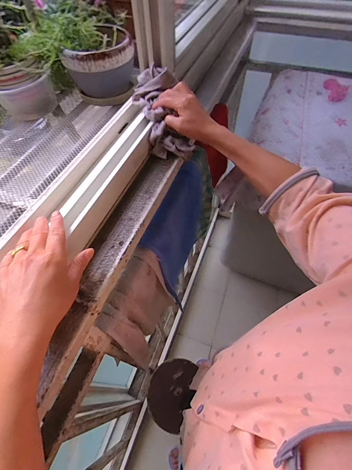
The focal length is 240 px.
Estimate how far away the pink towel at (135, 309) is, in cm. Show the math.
Endpoints: (155, 255), (110, 338)
Real size ≈ 20.8 cm
Apparent size = √((155 - 110)² + (338 - 255)²) = 94 px
Distance = focal length × real size / apparent size = 240 × 20.8 / 94 = 53.1 cm
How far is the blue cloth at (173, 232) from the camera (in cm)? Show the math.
Endpoints: (196, 164), (166, 288)
Real size ≈ 35.0 cm
Apparent size = √((196 - 166)² + (288 - 164)²) = 128 px
Distance = focal length × real size / apparent size = 240 × 35.0 / 128 = 65.6 cm
